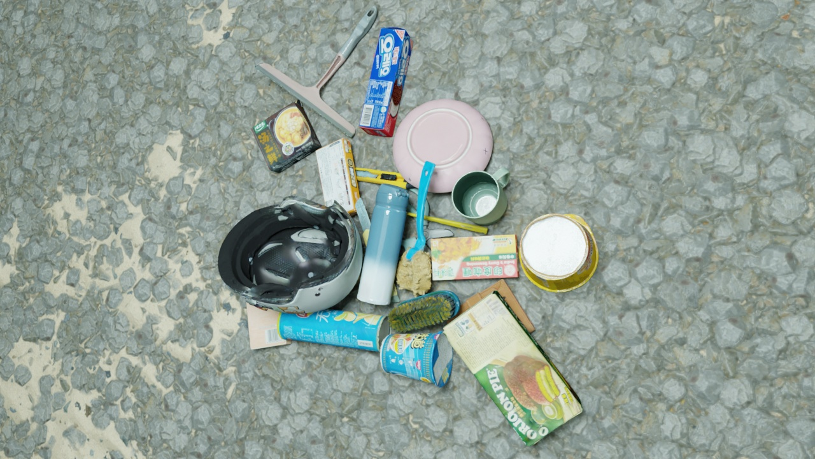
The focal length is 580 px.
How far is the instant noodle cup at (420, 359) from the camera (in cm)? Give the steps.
Edges: (380, 359), (452, 359)
Actual size across the line of sight ≈ 13.0 cm
Size in pixels = 452 - 380 = 72 px
Depth = focal length × actual size / size in pixels = 580 × 13.0 / 72 = 104.7 cm
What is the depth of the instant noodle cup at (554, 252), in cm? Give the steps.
Edges: (519, 252), (598, 252)
Actual size across the line of sight ≈ 13.4 cm
Size in pixels = 598 - 519 = 79 px
Depth = focal length × actual size / size in pixels = 580 × 13.4 / 79 = 98.4 cm
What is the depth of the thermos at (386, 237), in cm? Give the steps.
Edges: (394, 185), (372, 304)
Actual size across the line of sight ≈ 22.3 cm
Size in pixels = √((394 - 372)² + (304 - 185)²) = 121 px
Depth = focal length × actual size / size in pixels = 580 × 22.3 / 121 = 106.9 cm
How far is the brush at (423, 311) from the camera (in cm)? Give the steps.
Edges: (389, 322), (459, 300)
Actual size across the line of sight ≈ 13.4 cm
Size in pixels = √((459 - 389)² + (322 - 300)²) = 73 px
Depth = focal length × actual size / size in pixels = 580 × 13.4 / 73 = 106.5 cm
